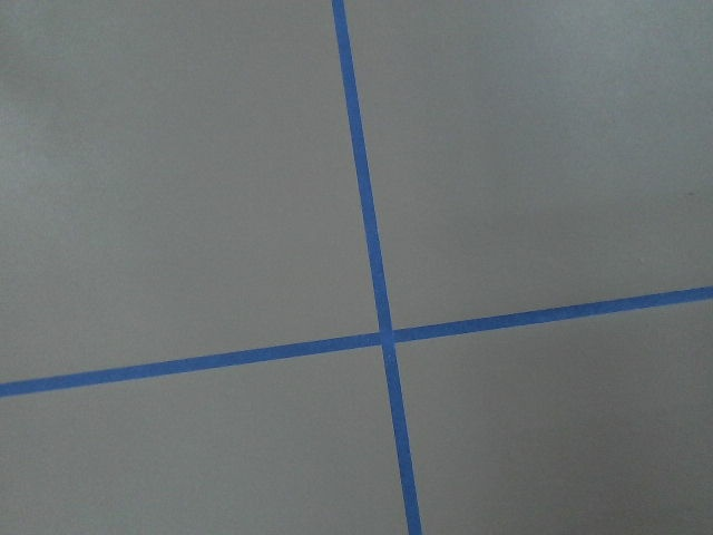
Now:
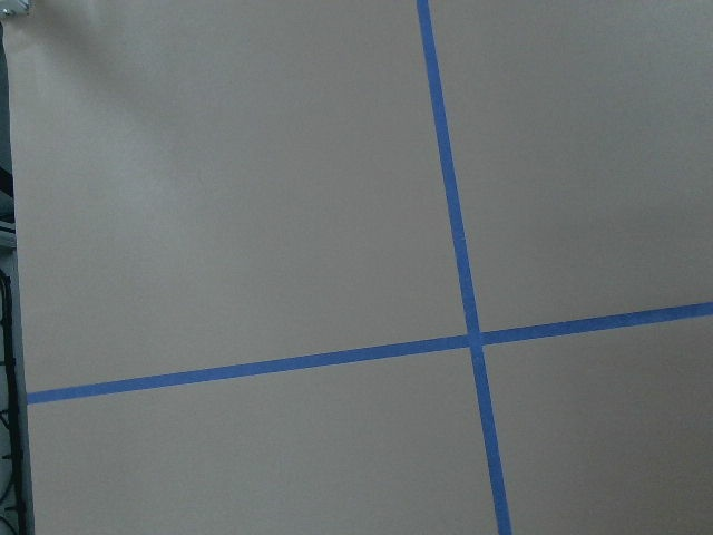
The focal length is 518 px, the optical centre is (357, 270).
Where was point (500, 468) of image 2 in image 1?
[410, 470]
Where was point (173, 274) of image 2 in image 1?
[51, 265]
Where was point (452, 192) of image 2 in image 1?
[366, 185]
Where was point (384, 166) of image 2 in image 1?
[296, 155]
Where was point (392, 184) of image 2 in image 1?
[303, 174]
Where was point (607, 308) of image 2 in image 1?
[515, 305]
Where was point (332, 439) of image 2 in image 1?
[233, 447]
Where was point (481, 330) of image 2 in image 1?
[393, 328]
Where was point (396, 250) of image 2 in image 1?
[306, 243]
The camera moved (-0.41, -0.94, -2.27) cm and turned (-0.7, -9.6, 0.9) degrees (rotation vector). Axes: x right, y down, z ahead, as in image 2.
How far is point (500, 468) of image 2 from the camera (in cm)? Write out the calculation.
Same point in image 1: (410, 470)
Lens distortion: small
Corrected for the turn = (410, 470) rotated by (0.7, 9.6, -0.9) degrees = (503, 468)
Parallax in x = 503 - 500 = 3 px, too small to triangulate
Estimated depth ≈ 39.9 cm
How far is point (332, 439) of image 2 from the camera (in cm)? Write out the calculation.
Same point in image 1: (233, 447)
Lens distortion: small
Corrected for the turn = (233, 447) rotated by (0.7, 9.6, -0.9) degrees = (325, 437)
Parallax in x = 325 - 332 = -7 px, too small to triangulate
Estimated depth ≈ 42.0 cm
